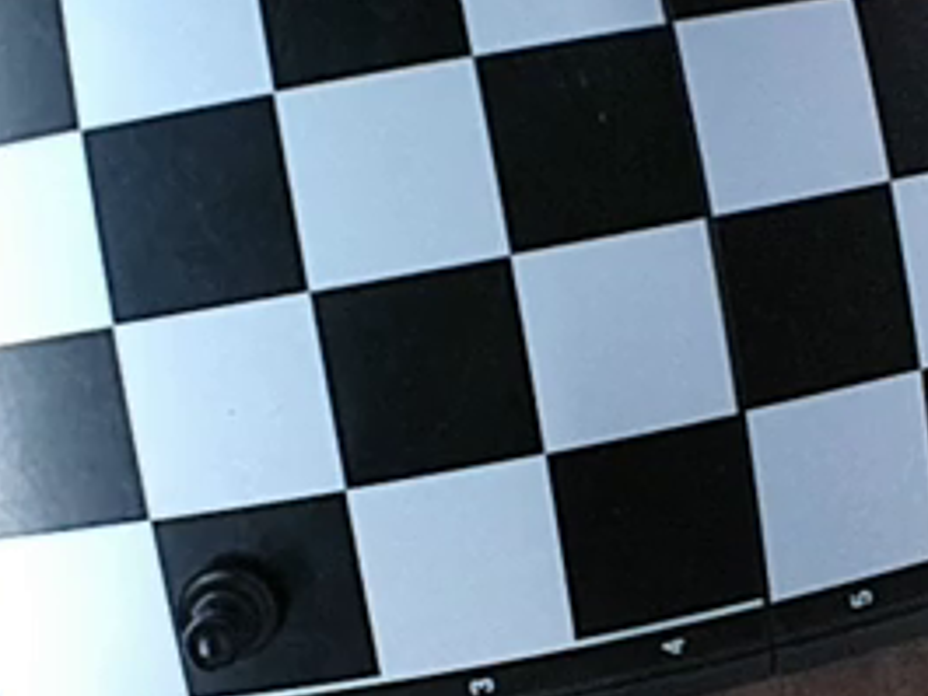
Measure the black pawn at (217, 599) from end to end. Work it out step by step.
Physical size ≈ 1.5 cm
Opposite edges: (203, 570), (245, 655)
Apparent size = √((245 - 203)² + (655 - 570)²) = 95 px
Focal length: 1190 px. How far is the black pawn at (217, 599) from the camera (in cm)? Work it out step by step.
Distance = focal length × physical size / apparent size = 1190 × 1.5 / 95 = 18.8 cm
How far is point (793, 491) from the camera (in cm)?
17.9
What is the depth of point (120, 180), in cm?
18.5
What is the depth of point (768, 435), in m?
0.180
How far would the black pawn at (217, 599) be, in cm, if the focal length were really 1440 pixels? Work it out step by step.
Distance = focal length × physical size / apparent size = 1440 × 1.5 / 95 = 22.7 cm
